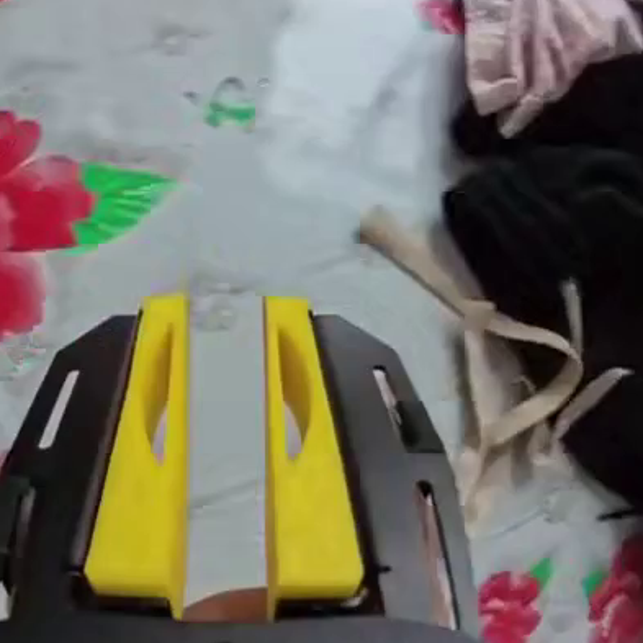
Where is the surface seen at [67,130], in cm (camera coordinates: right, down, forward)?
(-22.8, -18.1, 35.8)

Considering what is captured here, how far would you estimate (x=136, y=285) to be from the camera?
34.4 centimetres

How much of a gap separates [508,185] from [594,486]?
0.318 meters

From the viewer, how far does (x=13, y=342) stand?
0.988 ft

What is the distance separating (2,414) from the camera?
0.284m

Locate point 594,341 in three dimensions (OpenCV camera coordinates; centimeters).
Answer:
(25.8, 1.9, 40.2)

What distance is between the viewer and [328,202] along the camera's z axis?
1.362ft

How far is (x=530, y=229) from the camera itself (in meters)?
0.401

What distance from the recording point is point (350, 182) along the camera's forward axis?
0.427 m

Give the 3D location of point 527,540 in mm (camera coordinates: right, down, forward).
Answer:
(208, 205, 405)

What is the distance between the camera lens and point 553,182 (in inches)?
15.99

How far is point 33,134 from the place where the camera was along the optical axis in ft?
1.134

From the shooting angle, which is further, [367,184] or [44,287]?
[367,184]

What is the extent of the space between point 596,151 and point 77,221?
1.630ft

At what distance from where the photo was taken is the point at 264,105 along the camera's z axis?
42.4 centimetres

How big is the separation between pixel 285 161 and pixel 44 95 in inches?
9.79

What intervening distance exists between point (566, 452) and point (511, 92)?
35.1cm

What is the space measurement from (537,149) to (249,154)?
288mm

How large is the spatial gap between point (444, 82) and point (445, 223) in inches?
7.57
